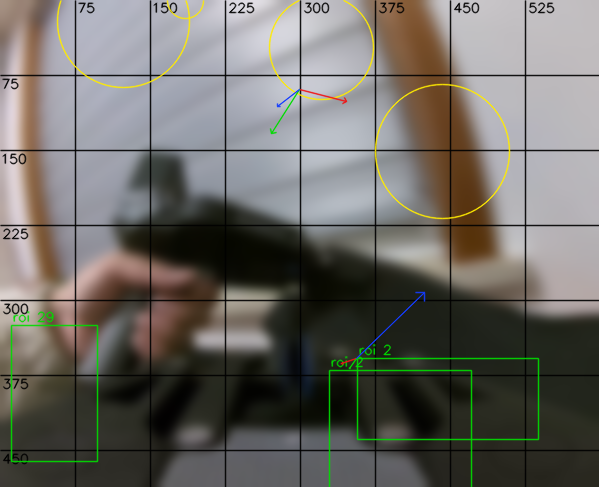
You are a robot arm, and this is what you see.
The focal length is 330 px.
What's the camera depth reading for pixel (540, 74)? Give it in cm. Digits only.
35.3

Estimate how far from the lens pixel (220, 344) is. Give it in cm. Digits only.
65.6

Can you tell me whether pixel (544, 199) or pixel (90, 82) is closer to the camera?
pixel (544, 199)

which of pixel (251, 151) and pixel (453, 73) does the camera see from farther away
pixel (251, 151)

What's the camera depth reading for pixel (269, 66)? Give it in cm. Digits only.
56.7

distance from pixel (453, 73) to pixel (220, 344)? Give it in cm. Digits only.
64.1

